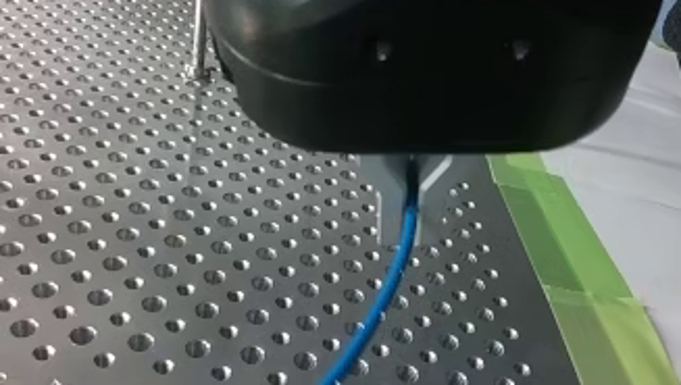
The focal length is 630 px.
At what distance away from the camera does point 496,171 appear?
1.311 feet

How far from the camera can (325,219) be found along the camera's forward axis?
1.042 ft

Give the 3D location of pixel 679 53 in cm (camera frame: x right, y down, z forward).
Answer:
(42.2, -17.3, 78.3)

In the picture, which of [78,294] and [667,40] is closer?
[78,294]

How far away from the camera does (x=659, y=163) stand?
478 millimetres

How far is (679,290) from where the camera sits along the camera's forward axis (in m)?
0.33

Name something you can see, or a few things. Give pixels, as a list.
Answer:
- blue cable (369, 315)

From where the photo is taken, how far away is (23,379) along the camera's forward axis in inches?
8.21

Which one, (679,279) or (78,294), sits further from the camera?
(679,279)

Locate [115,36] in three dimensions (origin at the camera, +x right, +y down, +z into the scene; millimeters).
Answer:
(-156, -108, 450)

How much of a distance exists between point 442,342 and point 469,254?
0.07 meters

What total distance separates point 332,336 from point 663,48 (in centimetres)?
71.0

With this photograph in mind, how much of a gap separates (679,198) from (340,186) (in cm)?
24.9

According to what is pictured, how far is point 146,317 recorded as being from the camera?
9.50 inches

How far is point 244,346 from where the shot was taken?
9.38 inches

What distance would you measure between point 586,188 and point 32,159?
1.066ft

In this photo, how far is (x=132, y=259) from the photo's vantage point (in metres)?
0.27

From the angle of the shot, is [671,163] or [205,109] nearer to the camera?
[205,109]
